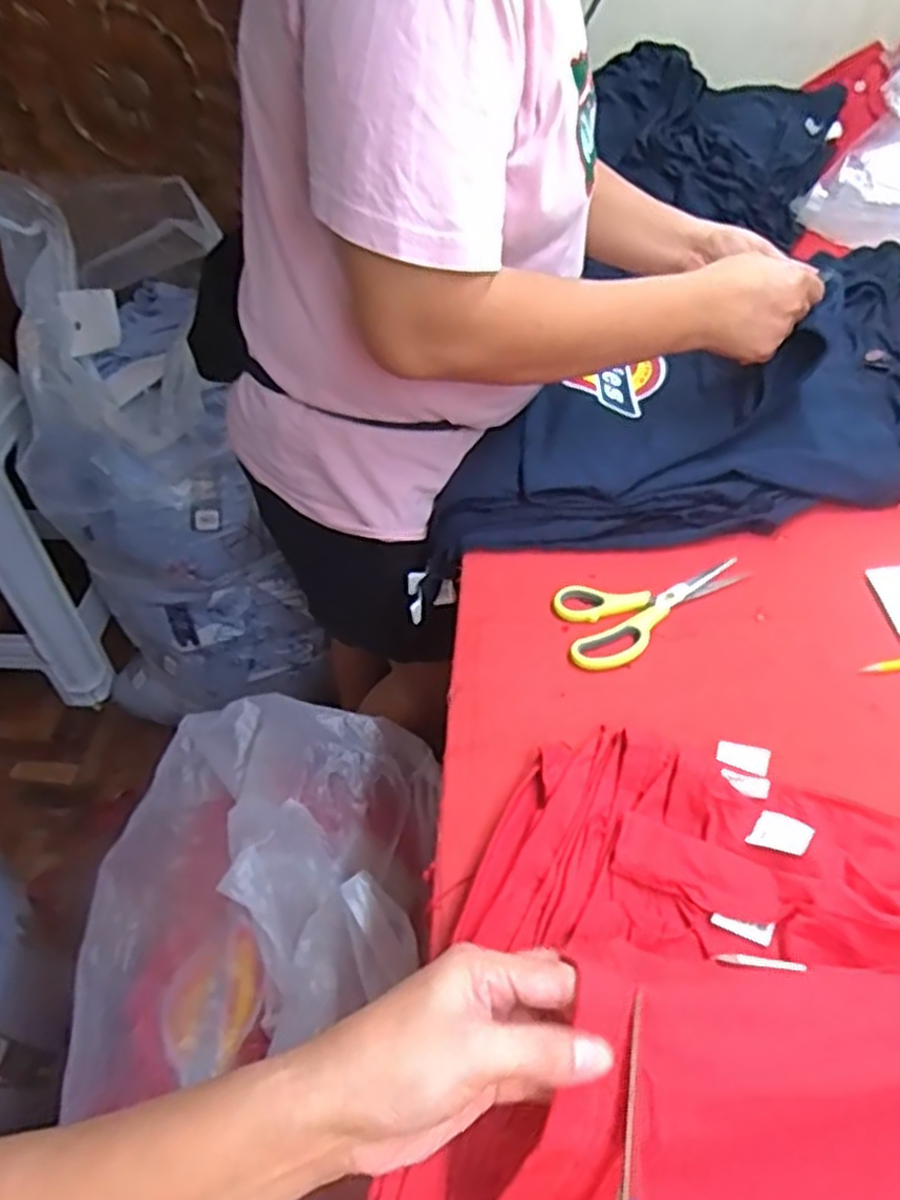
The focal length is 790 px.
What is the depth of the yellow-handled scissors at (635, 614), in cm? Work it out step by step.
Edge pixels: (552, 611), (744, 578)
Real size across the view: about 16.7 cm
Apparent size = sqrt((744 - 552)^2 + (611 - 578)^2) = 195 px
Depth = focal length * real size / apparent size = 790 * 16.7 / 195 = 67.7 cm
